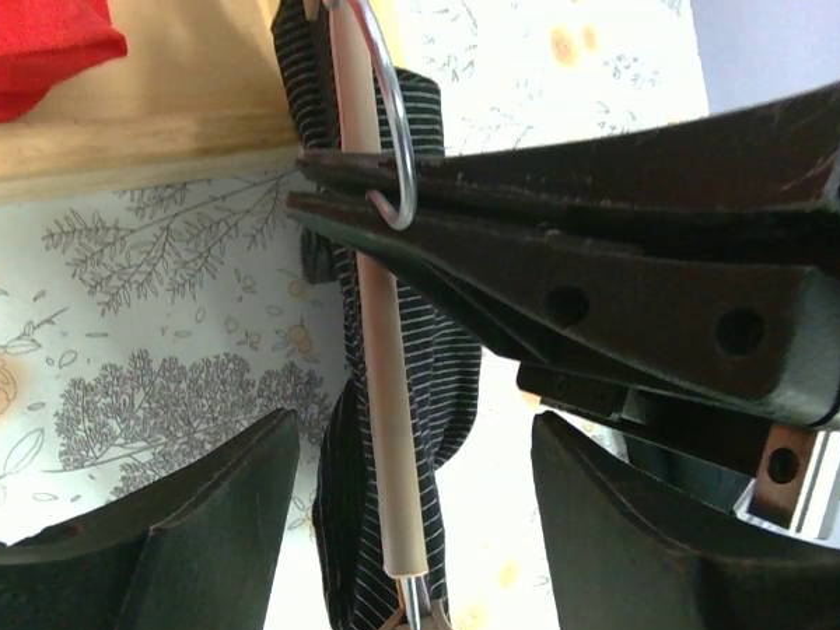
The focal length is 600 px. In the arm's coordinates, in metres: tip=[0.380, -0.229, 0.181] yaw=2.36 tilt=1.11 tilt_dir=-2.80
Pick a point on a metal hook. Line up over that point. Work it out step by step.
Metal hook: pixel (398, 216)
Where the gripper would land: (380, 417)
Offset right in the image: about -0.013 m (measured in the arm's xy plane; from this camera angle, the point appears right of the landing spot)
Offset up in the image: about 0.047 m
Image right, in the arm's axes = (cos(yaw), sin(yaw)) = (cos(2.36), sin(2.36)) = (-0.710, 0.704)
Image up, in the arm's axes = (-sin(yaw), cos(yaw)) = (-0.704, -0.710)
Move = offset right * image right + offset up * image up = -0.013 * (-0.710, 0.704) + 0.047 * (-0.704, -0.710) = (-0.024, -0.043) m
New position = tip + move = (0.380, -0.229) + (-0.024, -0.043) = (0.356, -0.272) m
Distance to move = sqrt((-0.024)^2 + (-0.043)^2) = 0.049 m
Lined up before the move (within 0.02 m)? 0.049 >= 0.02, so no
